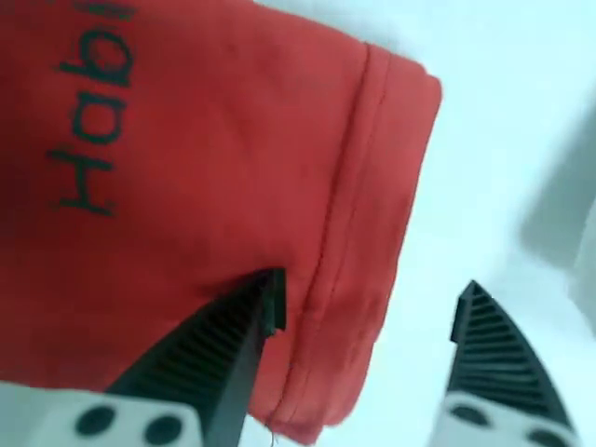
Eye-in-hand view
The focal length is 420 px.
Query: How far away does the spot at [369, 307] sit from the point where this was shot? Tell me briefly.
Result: Maybe 139 mm.
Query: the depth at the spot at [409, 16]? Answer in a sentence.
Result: The depth is 123 mm.
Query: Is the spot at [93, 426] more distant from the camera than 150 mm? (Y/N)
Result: N
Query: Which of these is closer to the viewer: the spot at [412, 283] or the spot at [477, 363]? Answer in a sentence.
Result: The spot at [477, 363] is closest.
